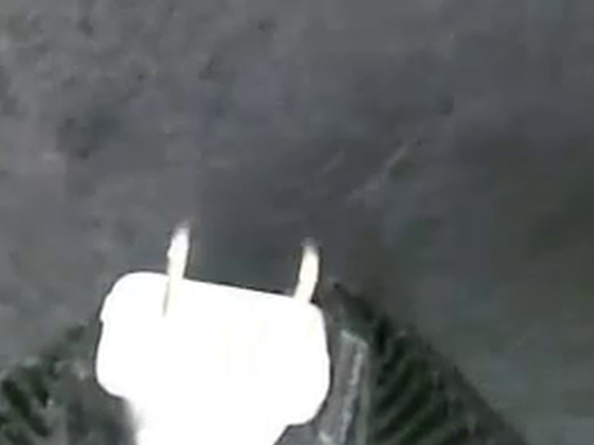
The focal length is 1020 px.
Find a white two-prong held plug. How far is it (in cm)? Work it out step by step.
Pixel: (208, 369)
Opposite edges: (98, 378), (328, 378)
Span in pixels = 328 - 98 = 230 px
True span ≈ 2.6 cm
Depth = focal length * true span / span in pixels = 1020 * 2.6 / 230 = 11.5 cm
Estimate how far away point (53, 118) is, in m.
0.127
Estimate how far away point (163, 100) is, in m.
0.125
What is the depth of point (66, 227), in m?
0.135
